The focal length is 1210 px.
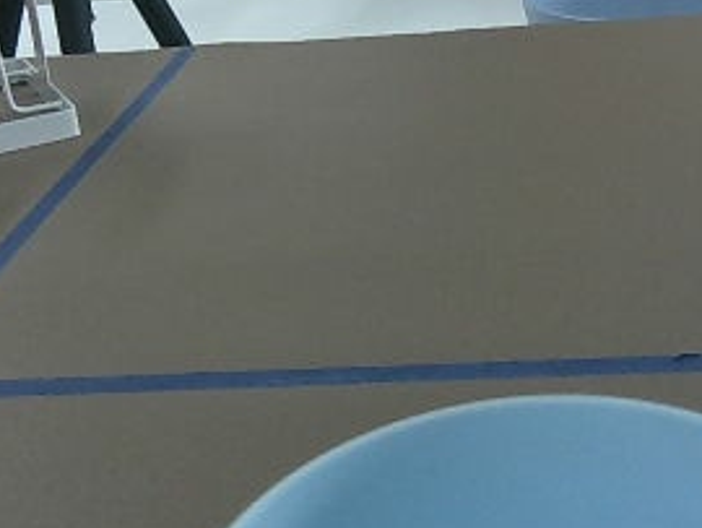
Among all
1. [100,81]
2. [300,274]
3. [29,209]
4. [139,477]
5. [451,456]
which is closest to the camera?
[451,456]

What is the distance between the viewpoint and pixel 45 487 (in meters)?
0.315

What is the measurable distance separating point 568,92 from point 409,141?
0.313 ft

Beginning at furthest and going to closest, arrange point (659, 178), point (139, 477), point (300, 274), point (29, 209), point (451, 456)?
point (29, 209)
point (659, 178)
point (300, 274)
point (139, 477)
point (451, 456)

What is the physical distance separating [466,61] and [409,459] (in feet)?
1.516

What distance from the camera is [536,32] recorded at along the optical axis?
0.682 meters

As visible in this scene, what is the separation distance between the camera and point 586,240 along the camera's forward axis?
1.369ft

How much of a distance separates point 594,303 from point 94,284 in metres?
0.171

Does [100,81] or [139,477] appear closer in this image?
[139,477]

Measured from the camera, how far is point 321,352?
1.197ft

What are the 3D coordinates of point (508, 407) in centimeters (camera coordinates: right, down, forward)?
(2.6, 2.4, 20.1)

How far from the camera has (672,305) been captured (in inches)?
14.48

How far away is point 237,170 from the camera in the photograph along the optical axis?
1.704ft

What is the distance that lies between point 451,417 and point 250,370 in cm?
16.3

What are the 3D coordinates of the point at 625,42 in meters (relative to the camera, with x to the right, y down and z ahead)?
(0.148, -0.119, 0.642)

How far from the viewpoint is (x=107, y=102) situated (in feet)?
2.070

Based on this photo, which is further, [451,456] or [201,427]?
[201,427]

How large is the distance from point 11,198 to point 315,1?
2.714 feet

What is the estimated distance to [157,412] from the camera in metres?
0.343

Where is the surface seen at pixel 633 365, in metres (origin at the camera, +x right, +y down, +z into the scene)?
(0.079, 0.028, 0.339)

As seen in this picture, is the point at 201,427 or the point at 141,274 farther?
the point at 141,274

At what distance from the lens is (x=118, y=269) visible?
434 mm
